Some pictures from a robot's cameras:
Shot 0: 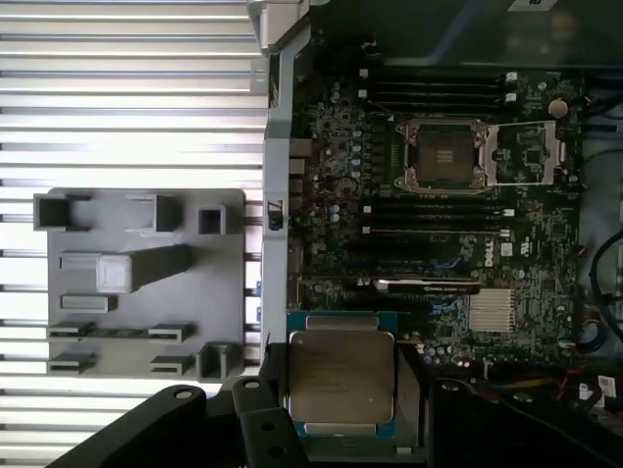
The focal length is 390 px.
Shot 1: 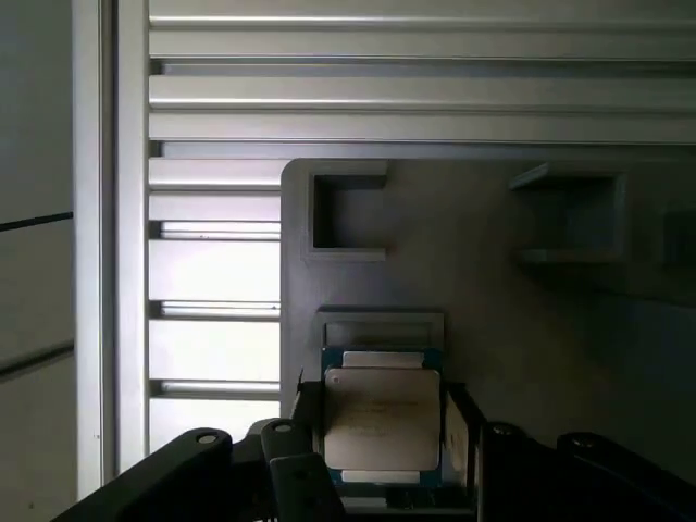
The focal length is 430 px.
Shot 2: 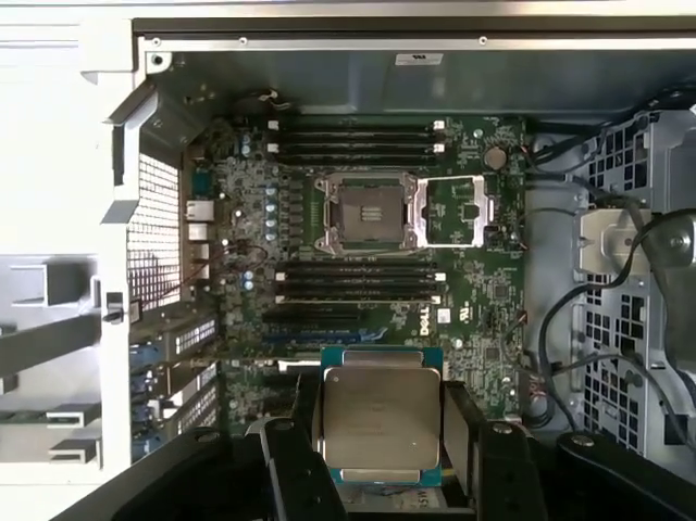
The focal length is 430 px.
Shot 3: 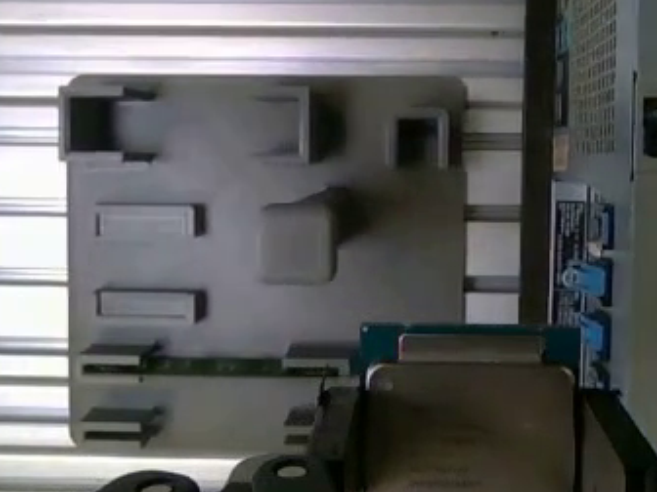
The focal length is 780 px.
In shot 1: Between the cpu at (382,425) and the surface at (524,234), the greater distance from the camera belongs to the surface at (524,234).
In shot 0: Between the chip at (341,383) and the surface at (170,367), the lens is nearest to the chip at (341,383).
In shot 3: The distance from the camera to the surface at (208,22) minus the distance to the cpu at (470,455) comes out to 26.6 centimetres.
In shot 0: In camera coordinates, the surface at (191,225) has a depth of 42.2 centimetres.
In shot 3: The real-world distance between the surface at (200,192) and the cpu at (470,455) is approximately 29.7 centimetres.
